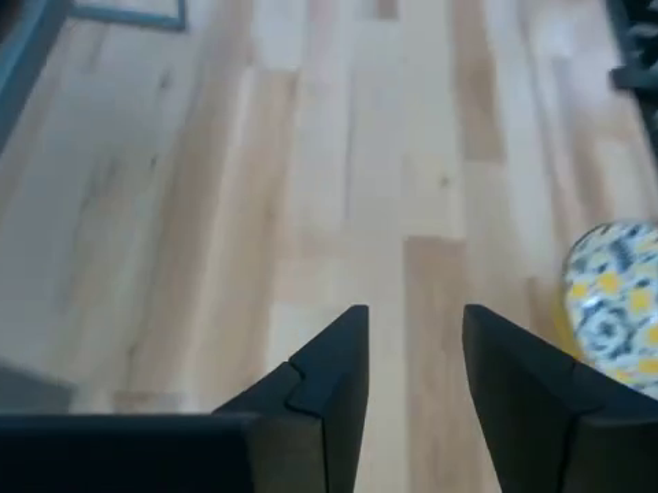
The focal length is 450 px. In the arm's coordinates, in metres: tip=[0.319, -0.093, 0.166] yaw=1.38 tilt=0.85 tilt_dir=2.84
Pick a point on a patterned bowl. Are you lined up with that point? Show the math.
Patterned bowl: at (657, 321)
Where the gripper would land if it went straight down: (361, 423)
Gap right in the image ~ 0.206 m
Gap up in the image ~ 0.068 m
Image right, in the arm's axes = (cos(yaw), sin(yaw)) = (cos(1.38), sin(1.38)) = (0.190, 0.982)
Image up, in the arm's axes = (-sin(yaw), cos(yaw)) = (-0.982, 0.190)
Move = gap right * image right + gap up * image up = 0.206 * (0.190, 0.982) + 0.068 * (-0.982, 0.190) = (-0.028, 0.215) m
Target = tip + move = (0.319, -0.093) + (-0.028, 0.215) = (0.291, 0.122) m
Distance to move = sqrt((-0.028)**2 + 0.215**2) = 0.217 m
Lined up (within 0.02 m)? 0.217 >= 0.02, so no
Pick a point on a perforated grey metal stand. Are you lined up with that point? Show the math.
Perforated grey metal stand: at (163, 22)
Where the gripper would land if it went straight down: (361, 423)
Gap right in the image ~ -0.173 m
Gap up in the image ~ 0.311 m
Image right, in the arm's axes = (cos(yaw), sin(yaw)) = (cos(1.38), sin(1.38)) = (0.190, 0.982)
Image up, in the arm's axes = (-sin(yaw), cos(yaw)) = (-0.982, 0.190)
Move = gap right * image right + gap up * image up = -0.173 * (0.190, 0.982) + 0.311 * (-0.982, 0.190) = (-0.338, -0.111) m
Target = tip + move = (0.319, -0.093) + (-0.338, -0.111) = (-0.019, -0.204) m
Distance to move = sqrt((-0.338)**2 + (-0.111)**2) = 0.356 m
Lined up (within 0.02 m)? 0.356 >= 0.02, so no
